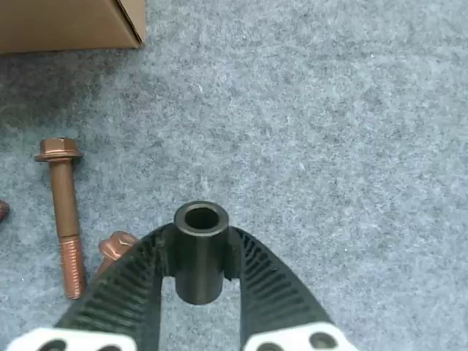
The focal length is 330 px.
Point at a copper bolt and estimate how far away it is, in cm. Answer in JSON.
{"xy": [57, 150], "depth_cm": 14.9}
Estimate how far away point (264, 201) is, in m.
0.158
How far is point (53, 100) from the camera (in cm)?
16.3
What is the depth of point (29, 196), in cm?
16.0
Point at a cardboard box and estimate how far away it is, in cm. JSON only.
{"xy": [33, 25], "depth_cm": 13.8}
